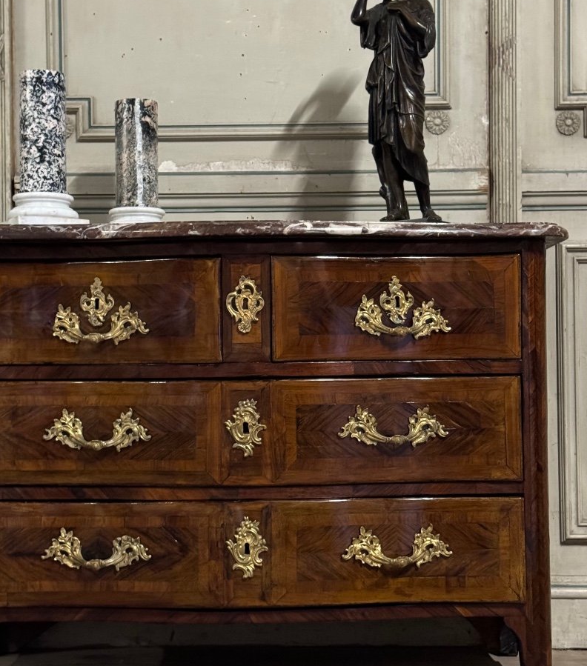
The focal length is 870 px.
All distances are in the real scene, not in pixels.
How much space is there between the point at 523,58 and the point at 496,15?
0.39ft

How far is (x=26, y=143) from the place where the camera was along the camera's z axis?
1.74m

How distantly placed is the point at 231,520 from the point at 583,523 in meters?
0.96

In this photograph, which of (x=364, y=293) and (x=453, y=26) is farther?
(x=453, y=26)

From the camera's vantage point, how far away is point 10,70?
6.70ft

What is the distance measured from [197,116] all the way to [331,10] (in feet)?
1.34

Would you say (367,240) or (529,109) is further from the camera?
(529,109)

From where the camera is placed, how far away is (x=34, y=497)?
5.01ft

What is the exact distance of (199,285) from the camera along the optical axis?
1528 millimetres

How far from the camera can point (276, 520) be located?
152 centimetres

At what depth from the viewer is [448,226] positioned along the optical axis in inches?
60.8

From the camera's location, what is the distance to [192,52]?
81.6 inches

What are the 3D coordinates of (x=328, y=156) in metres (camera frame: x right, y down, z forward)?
(0.08, -0.42, 2.08)

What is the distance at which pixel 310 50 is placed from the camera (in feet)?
6.83

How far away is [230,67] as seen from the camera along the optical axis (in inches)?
81.8

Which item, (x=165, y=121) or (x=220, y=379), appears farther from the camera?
(x=165, y=121)

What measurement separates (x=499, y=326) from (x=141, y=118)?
833 mm

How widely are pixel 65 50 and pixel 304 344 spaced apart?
3.40 ft

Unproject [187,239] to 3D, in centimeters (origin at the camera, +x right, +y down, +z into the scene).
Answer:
(-19, -16, 152)

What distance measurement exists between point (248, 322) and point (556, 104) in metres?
1.04

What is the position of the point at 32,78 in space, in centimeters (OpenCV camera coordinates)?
(-53, -52, 174)
